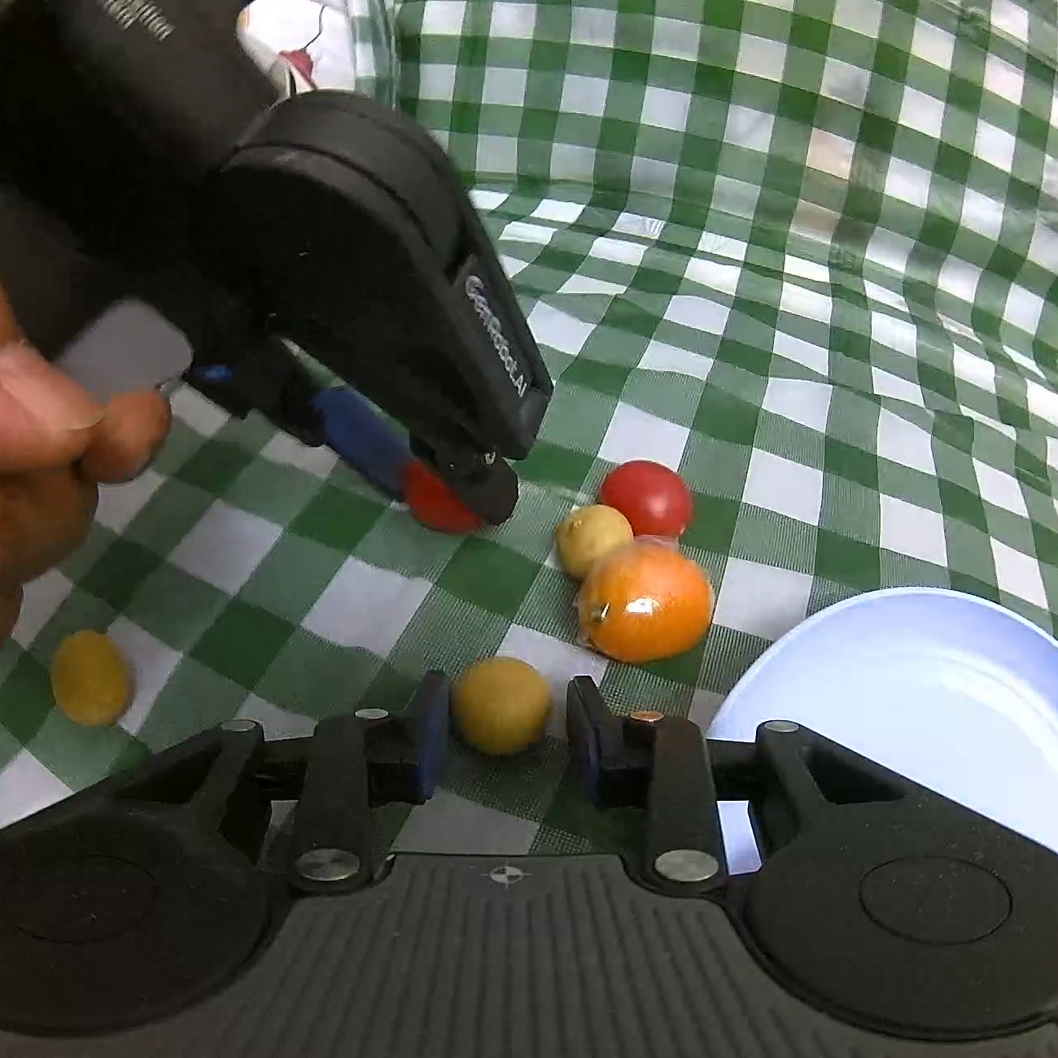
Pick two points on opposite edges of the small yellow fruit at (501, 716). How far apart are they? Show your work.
Real span ≈ 2.4 cm
Opposite edges: (501, 656), (501, 756)
Span in the image = 756 − 656 = 100 px
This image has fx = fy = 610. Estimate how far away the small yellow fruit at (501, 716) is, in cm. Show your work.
Distance = focal length × real span / span in the image = 610 × 2.4 / 100 = 14.6 cm
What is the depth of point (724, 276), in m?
0.349
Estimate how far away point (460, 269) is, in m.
0.098
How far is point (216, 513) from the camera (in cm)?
21.5
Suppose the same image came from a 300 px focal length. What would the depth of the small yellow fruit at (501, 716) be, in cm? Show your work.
Distance = focal length × real span / span in the image = 300 × 2.4 / 100 = 7.2 cm
